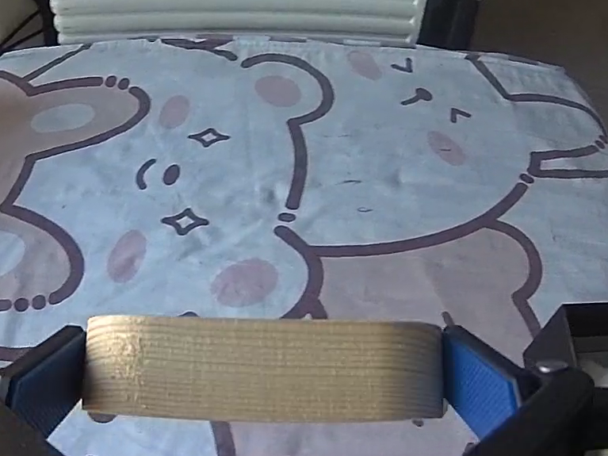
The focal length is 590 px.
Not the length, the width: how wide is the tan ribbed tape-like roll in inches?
0.8
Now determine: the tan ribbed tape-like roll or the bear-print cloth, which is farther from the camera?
bear-print cloth
